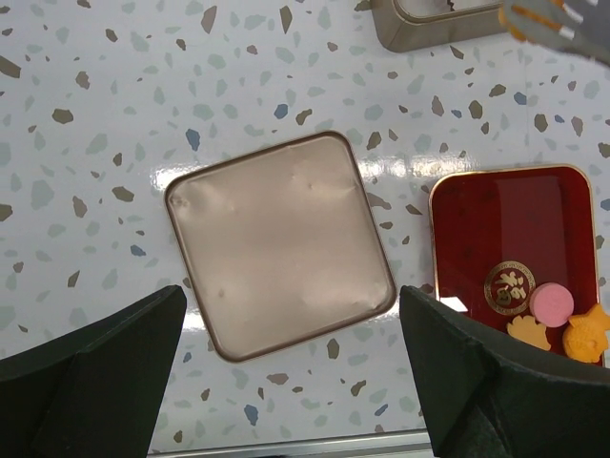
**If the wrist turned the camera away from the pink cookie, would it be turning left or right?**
left

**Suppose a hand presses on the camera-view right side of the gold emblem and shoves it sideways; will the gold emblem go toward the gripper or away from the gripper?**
toward the gripper

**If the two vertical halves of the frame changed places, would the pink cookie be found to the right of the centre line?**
no

